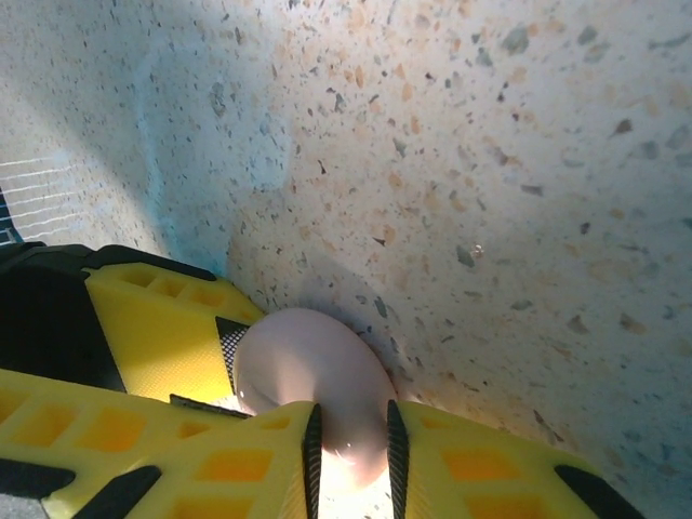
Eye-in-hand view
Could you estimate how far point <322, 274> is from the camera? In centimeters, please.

10.8 cm.

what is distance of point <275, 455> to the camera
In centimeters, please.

6.6 cm.

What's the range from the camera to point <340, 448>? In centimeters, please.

9.6 cm.

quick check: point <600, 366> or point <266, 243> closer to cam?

Point <600, 366>.

